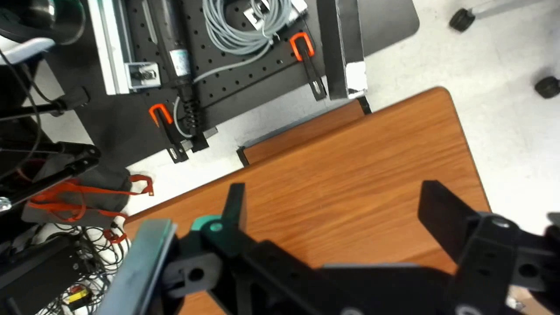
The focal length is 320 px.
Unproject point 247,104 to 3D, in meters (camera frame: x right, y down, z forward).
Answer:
(-0.055, -0.093, 0.551)

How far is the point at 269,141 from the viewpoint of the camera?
1.213m

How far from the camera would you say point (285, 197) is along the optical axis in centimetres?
54.1

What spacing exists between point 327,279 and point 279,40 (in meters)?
0.482

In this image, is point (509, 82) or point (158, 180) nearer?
point (509, 82)

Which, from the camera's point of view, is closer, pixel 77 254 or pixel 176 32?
pixel 176 32

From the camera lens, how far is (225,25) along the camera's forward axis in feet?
1.612

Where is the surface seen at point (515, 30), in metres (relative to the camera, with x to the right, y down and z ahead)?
(0.796, -0.433, 1.086)

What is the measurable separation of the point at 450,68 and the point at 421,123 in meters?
0.823

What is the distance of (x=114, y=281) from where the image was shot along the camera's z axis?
0.088 meters

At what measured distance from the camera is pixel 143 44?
1.820 feet

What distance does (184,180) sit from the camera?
1.440 m

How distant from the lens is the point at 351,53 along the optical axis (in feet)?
1.623

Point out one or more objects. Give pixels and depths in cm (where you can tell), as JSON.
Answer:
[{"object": "pale strip", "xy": [371, 265]}, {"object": "black crossbar", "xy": [389, 284], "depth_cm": 8.9}, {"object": "grey link", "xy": [212, 269], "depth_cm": 11.5}]

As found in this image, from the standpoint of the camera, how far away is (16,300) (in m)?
1.196

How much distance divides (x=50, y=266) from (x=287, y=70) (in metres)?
1.405

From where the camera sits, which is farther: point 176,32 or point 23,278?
point 23,278

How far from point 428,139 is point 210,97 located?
0.359 meters
